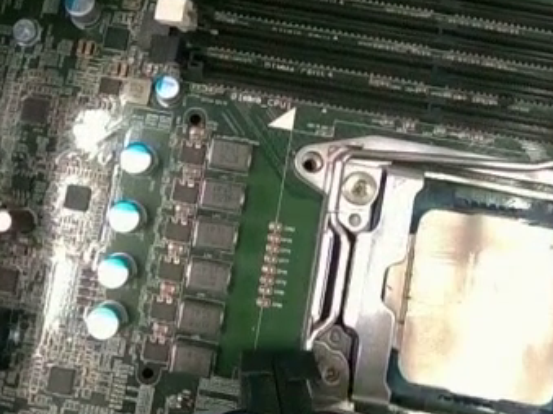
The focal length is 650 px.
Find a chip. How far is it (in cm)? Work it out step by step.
Pixel: (229, 155)
Opposite edges: (210, 151), (250, 158)
Span in the image = √((250 − 210)² + (158 − 151)²) = 41 px
Physical span ≈ 1.1 cm
Depth = focal length × physical span / span in the image = 650 × 1.1 / 41 = 17.4 cm
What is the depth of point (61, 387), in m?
0.17
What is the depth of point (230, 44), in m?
0.17
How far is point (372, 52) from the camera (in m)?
0.17
